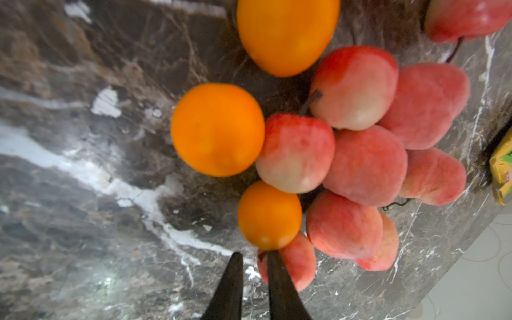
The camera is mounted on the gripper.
In a list sorted by decreasing x-coordinate, would an object exactly at the image centre come before or after the peach at 344,224?
after
Does the peach at 344,224 come before or after the image centre in a left-to-right scan?
after
